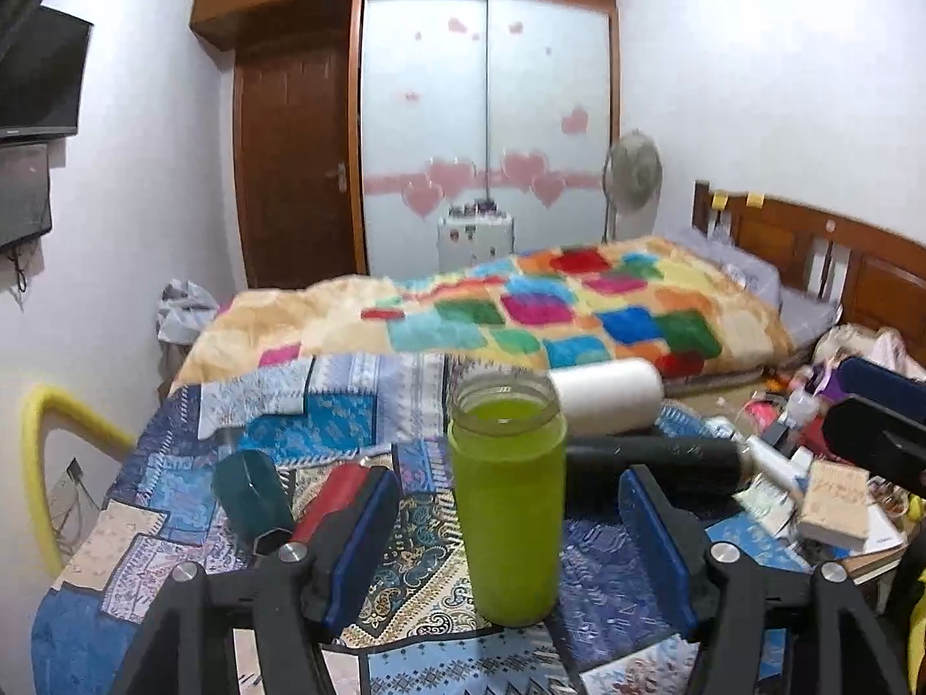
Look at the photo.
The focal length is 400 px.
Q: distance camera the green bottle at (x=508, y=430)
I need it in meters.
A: roughly 0.182 m
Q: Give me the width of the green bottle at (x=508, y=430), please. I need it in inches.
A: roughly 2.3 in
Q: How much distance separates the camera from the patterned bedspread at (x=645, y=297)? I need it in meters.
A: roughly 1.002 m
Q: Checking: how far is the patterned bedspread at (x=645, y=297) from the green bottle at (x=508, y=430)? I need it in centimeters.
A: roughly 92.0 cm
